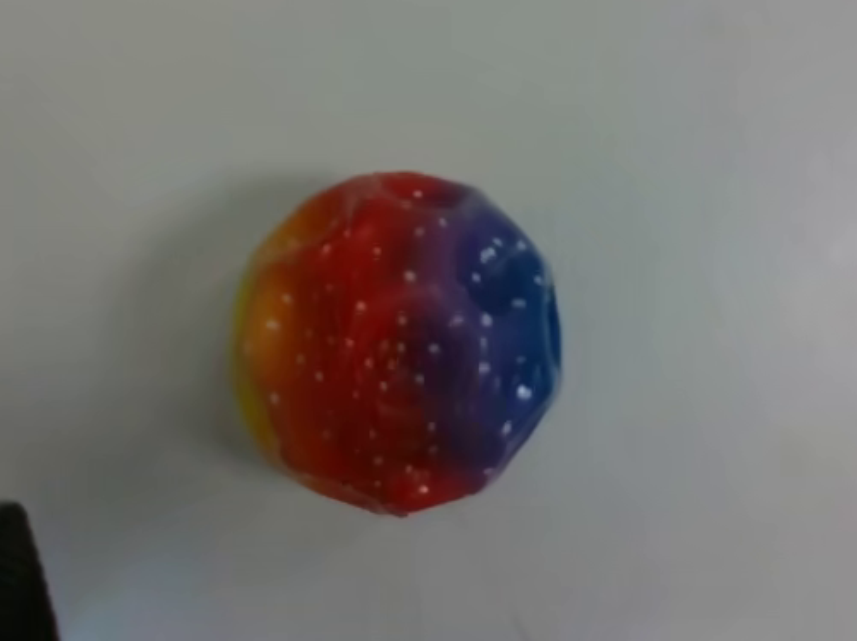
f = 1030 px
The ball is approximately 0.058 meters in width.
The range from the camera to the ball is 0.162 meters.
